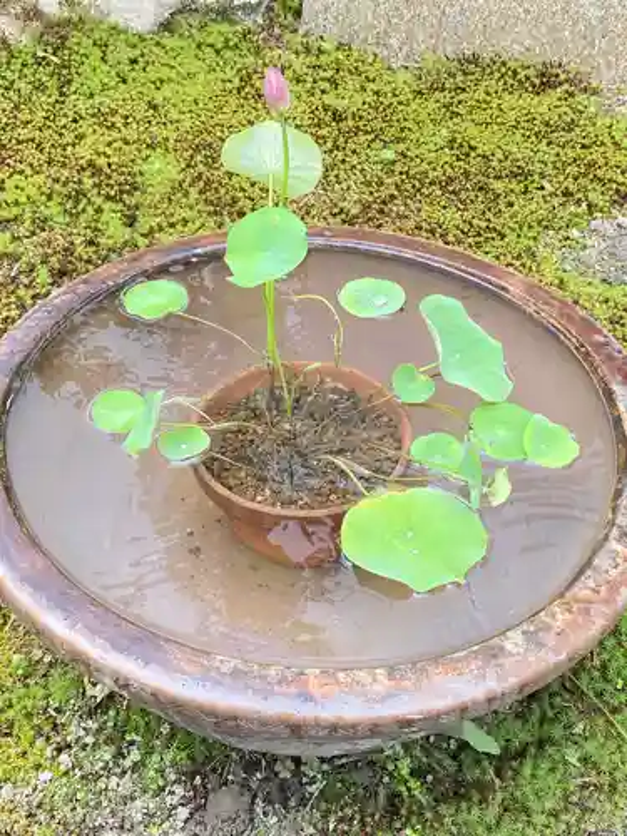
1. Now determine: the pot rim at [290, 510] or the submerged plant stem at [338, 325], which is farther from the camera?
A: the pot rim
B: the submerged plant stem
B: the submerged plant stem
2. Work out how far the round green leaf at [415, 537] is from the camera's viewpoint.
A: 60 centimetres
B: 31 centimetres
C: 119 centimetres
C: 119 centimetres
3. I'm trying to figure out if point [209, 559] or point [179, 218] is closer to the camera. Which?
A: point [209, 559]
B: point [179, 218]
A: point [209, 559]
4. Tell me the distance from the viewpoint to point [321, 562].
A: 205 centimetres
B: 507 centimetres
C: 130 centimetres
D: 322 centimetres
C: 130 centimetres
5. What is the Euclidean distance between the terracotta pot at [293, 520] and point [209, 559]?
A: 16 centimetres
B: 3 centimetres
C: 9 centimetres
D: 5 centimetres
C: 9 centimetres
6. Tell me the distance between the camera and the terracotta pot.
A: 13 centimetres
B: 128 centimetres
C: 28 centimetres
D: 60 centimetres
B: 128 centimetres
